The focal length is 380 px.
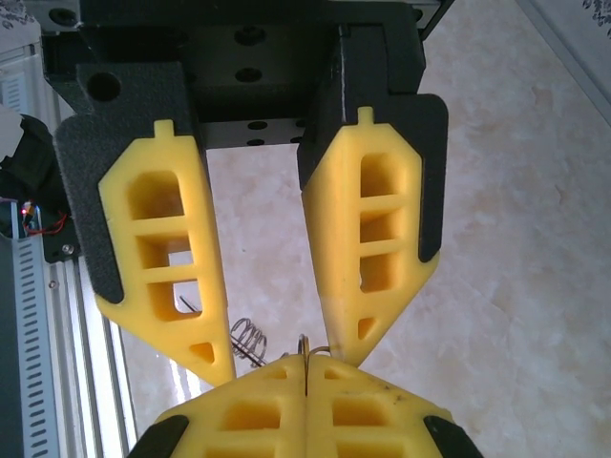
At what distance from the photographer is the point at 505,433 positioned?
398mm

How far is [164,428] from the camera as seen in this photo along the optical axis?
0.060 metres

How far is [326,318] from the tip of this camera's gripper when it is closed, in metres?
0.020

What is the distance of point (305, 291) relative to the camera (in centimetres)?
46.6

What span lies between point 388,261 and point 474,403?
1.304 ft

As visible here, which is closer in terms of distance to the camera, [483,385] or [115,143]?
[115,143]

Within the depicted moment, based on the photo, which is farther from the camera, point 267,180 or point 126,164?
point 267,180

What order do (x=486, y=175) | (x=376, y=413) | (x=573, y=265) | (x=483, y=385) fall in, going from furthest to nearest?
(x=486, y=175) > (x=573, y=265) > (x=483, y=385) > (x=376, y=413)

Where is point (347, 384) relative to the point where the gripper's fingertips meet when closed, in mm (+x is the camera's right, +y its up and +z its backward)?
(8, 5, 18)

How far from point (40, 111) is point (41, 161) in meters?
0.226

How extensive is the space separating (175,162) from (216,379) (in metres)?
0.051

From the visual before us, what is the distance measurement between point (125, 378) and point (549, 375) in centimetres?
48.9

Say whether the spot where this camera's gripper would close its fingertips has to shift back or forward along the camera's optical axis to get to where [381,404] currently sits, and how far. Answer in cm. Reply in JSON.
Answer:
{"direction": "back", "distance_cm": 2.4}

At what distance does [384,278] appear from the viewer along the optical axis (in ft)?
0.323

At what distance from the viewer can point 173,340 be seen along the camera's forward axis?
8.5 centimetres

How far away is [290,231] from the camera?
49.4 centimetres

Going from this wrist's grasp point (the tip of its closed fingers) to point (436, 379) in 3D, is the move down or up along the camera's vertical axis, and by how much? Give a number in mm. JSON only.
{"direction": "down", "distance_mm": 130}

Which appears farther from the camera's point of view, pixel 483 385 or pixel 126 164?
pixel 483 385

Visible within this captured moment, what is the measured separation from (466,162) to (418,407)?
1.647 ft

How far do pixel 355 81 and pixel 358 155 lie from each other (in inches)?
0.62

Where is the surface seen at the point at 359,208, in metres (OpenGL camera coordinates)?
(0.012, 0.006, -0.087)

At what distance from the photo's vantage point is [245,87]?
3.99 inches

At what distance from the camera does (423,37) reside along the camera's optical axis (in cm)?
10.7

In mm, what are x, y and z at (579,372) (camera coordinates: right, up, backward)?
(305, -155, -413)

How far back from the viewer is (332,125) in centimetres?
9.0

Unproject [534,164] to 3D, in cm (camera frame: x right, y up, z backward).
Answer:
(30.7, 9.2, -50.1)

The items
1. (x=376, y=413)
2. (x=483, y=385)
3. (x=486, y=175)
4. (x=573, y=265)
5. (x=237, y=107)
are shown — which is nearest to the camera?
(x=376, y=413)
